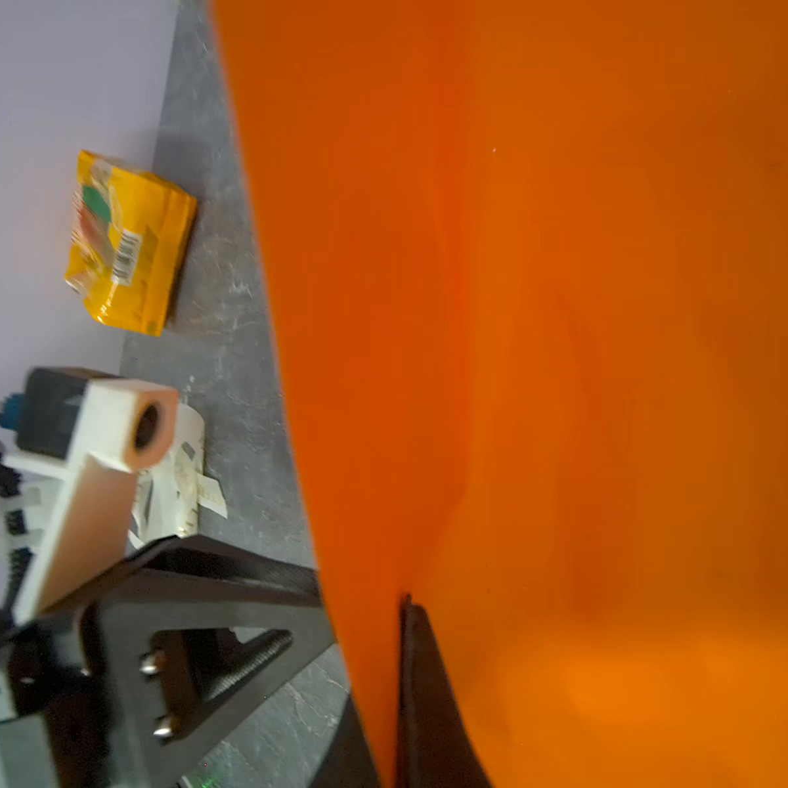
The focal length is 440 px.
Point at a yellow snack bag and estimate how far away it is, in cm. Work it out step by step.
Position in the image: (135, 215)
Endpoints: (99, 321), (140, 172)
Size in pixels = sqrt((140 - 99)^2 + (321 - 172)^2) = 155 px
True size: about 13.3 cm
Distance from the camera = focal length * true size / size in pixels = 440 * 13.3 / 155 = 37.8 cm
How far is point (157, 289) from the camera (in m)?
0.428
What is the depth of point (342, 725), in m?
0.064
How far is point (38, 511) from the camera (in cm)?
17.2
